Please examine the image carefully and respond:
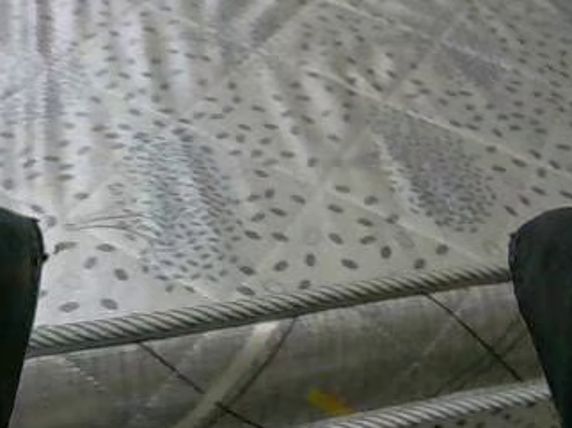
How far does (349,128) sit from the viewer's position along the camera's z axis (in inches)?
17.78

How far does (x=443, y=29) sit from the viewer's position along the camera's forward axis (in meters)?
0.56

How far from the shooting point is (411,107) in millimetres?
478

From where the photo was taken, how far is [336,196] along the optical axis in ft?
1.33

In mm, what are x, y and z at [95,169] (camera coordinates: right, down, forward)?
(-105, -24, 389)

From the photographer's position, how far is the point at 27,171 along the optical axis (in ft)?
1.25

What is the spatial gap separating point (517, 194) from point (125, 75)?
0.25m

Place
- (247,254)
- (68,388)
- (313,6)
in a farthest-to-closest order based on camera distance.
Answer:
(313,6), (247,254), (68,388)

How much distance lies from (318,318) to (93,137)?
0.17 metres

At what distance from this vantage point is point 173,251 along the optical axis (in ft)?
1.18

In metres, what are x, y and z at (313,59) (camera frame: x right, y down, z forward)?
(0.018, -0.107, 0.501)

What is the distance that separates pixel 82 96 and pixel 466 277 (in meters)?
0.24

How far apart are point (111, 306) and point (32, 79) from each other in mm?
183

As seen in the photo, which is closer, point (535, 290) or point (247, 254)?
point (535, 290)

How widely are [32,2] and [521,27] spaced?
0.37 metres

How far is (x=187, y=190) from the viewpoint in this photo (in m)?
0.39

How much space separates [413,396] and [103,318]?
0.17m

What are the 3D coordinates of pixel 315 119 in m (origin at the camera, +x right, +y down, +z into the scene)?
(0.018, -0.059, 0.452)

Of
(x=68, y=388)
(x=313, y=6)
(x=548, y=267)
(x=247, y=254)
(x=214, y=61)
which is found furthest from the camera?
(x=313, y=6)

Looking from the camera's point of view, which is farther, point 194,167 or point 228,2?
point 228,2

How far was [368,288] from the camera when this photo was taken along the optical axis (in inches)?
14.18

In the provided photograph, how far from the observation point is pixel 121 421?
0.33m

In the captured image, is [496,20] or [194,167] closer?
[194,167]
